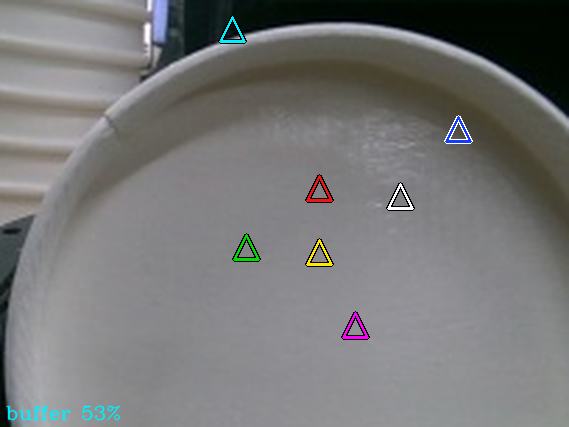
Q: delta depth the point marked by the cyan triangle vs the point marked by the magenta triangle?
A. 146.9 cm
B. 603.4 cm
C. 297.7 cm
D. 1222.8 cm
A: A
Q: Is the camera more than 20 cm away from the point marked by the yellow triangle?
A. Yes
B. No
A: B
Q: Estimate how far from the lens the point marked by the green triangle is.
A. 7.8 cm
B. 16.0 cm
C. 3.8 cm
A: A
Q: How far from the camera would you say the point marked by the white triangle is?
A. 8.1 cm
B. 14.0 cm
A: A
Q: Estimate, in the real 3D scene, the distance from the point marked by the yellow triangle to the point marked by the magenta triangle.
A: 1.0 cm
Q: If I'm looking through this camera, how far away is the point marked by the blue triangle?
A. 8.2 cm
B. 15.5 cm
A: A
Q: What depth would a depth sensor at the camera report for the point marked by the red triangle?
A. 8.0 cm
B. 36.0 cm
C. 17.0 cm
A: A
